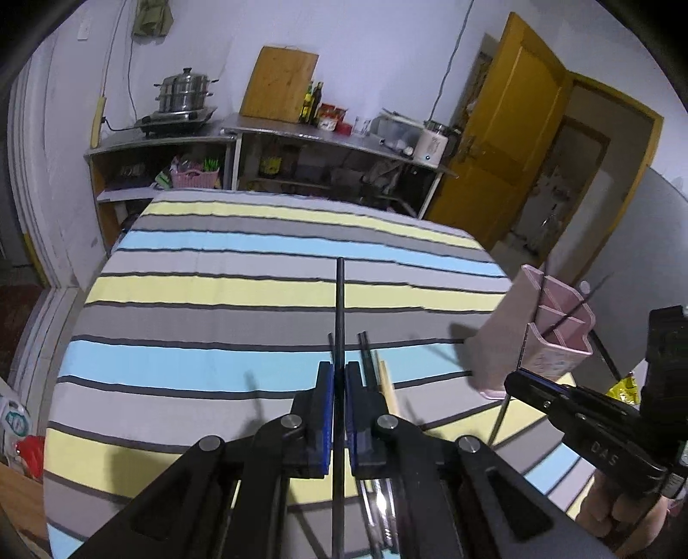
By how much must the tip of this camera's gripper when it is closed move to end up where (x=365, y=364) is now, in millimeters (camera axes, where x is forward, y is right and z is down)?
(141, 26, 32)

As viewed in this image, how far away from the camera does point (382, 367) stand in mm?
273

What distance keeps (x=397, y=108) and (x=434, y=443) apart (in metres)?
1.748

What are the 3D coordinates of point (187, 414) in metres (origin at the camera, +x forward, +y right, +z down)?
(0.182, -0.130, 0.097)

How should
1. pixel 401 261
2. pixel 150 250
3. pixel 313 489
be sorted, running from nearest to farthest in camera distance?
pixel 313 489, pixel 150 250, pixel 401 261

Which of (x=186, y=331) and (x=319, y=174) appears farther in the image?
(x=319, y=174)

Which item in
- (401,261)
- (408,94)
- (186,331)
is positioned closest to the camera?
(186,331)

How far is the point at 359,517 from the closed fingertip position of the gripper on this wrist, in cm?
14.3

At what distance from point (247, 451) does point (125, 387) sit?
201 mm

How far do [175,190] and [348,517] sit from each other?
0.581 m

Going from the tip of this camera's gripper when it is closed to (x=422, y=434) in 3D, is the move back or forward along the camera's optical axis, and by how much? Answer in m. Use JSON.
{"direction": "back", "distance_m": 0.059}

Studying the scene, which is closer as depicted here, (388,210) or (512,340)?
(512,340)

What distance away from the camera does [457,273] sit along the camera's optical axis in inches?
18.58

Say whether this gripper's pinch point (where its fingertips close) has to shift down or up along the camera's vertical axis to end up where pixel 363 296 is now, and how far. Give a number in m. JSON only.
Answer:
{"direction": "up", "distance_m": 0.041}

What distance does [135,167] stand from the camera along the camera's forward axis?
2.757ft

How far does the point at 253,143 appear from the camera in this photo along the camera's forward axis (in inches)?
44.60

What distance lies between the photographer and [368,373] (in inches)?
10.42

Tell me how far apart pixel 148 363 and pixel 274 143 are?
1.350 m

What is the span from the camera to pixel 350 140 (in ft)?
3.608

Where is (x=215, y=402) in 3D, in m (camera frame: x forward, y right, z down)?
(0.199, -0.109, 0.088)

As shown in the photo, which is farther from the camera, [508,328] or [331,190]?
[331,190]

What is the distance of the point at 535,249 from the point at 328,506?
408.5cm

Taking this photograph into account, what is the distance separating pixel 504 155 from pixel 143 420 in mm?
1933

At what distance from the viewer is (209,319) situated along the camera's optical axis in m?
0.255

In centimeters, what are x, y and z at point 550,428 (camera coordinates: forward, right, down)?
(25.7, 30.4, 18.6)

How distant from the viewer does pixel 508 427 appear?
0.820 ft

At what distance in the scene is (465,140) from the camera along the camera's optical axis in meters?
1.157
